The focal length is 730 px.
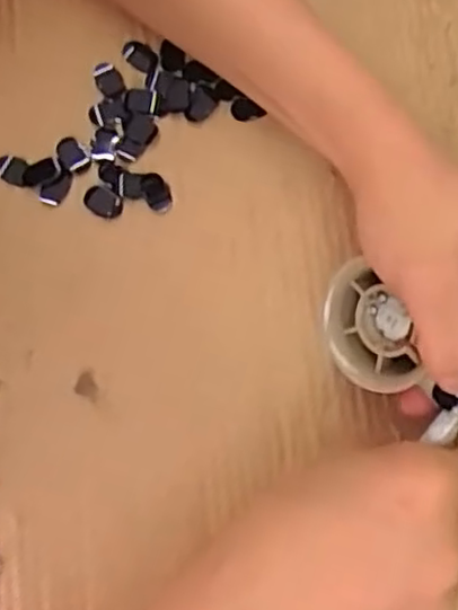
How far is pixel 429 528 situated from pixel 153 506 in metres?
0.14

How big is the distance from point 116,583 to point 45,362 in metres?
0.10

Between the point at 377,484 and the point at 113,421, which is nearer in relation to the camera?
the point at 377,484

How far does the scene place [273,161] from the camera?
0.38m

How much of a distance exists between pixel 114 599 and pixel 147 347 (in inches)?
4.27

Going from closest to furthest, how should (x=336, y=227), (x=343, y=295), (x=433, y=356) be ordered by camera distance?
(x=433, y=356)
(x=343, y=295)
(x=336, y=227)

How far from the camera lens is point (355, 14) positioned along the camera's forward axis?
383mm

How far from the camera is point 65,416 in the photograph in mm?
377

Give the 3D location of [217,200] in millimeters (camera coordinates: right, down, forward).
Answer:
(-6, -55, 377)

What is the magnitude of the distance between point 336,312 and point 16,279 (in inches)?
6.31

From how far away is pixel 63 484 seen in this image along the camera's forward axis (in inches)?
14.68

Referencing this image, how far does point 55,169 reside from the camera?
383 mm

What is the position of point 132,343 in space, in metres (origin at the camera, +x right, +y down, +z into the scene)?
(-0.046, 0.016, 0.378)

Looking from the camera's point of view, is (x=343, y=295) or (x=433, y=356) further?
(x=343, y=295)

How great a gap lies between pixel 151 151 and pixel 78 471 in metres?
0.16

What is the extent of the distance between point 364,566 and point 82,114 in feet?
0.83

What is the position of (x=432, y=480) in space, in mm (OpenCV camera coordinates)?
(79, 67, 290)

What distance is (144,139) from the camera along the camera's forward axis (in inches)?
15.02

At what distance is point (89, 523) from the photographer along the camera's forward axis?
1.209 ft

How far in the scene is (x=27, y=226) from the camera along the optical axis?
38.2 cm

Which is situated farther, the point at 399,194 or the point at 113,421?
the point at 113,421

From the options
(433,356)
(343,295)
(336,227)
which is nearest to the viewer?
(433,356)

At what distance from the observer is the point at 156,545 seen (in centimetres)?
36.3
